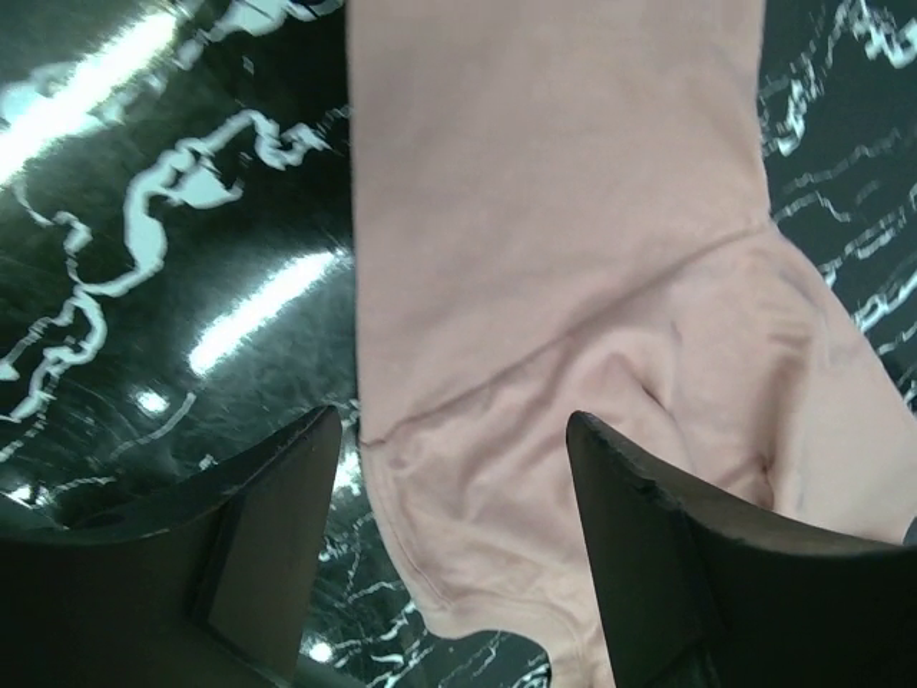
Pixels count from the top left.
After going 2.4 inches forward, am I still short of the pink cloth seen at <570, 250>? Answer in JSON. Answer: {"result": true}
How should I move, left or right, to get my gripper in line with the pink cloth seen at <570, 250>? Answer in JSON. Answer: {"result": "right"}
